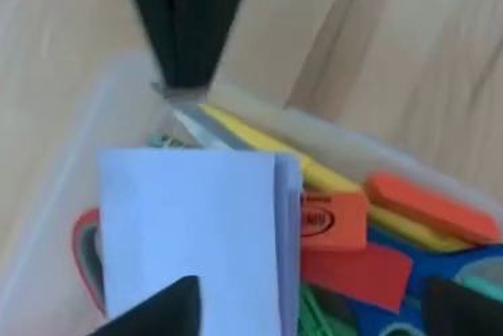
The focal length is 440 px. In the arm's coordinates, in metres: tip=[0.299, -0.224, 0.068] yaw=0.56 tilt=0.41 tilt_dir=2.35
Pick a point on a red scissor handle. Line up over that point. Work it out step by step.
Red scissor handle: at (86, 244)
Going straight down, the gripper lands at: (314, 282)
Offset right in the picture ≈ -0.098 m
Offset up in the picture ≈ 0.014 m
Picture right, in the arm's axes = (cos(yaw), sin(yaw)) = (cos(0.56), sin(0.56)) = (0.847, 0.531)
Picture up, in the arm's axes = (-sin(yaw), cos(yaw)) = (-0.531, 0.847)
Move = offset right × picture right + offset up × picture up = -0.098 × (0.847, 0.531) + 0.014 × (-0.531, 0.847) = (-0.090, -0.040) m
Goal = tip + move = (0.299, -0.224) + (-0.090, -0.040) = (0.209, -0.264) m
Distance to move = √((-0.090)² + (-0.040)²) = 0.098 m
Lined up already (within 0.02 m)? 0.098 ≥ 0.02, so no
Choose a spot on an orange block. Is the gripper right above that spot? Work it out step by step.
Orange block: at (331, 224)
Going straight down, the gripper lands at: (314, 282)
Offset right in the picture ≈ 0.006 m
Offset up in the picture ≈ 0.020 m
Picture right, in the arm's axes = (cos(yaw), sin(yaw)) = (cos(0.56), sin(0.56)) = (0.847, 0.531)
Picture up, in the arm's axes = (-sin(yaw), cos(yaw)) = (-0.531, 0.847)
Move = offset right × picture right + offset up × picture up = 0.006 × (0.847, 0.531) + 0.020 × (-0.531, 0.847) = (-0.006, 0.020) m
Goal = tip + move = (0.299, -0.224) + (-0.006, 0.020) = (0.293, -0.204) m
Distance to move = √((-0.006)² + 0.020²) = 0.021 m
Lined up (within 0.02 m)? 0.021 ≥ 0.02, so no
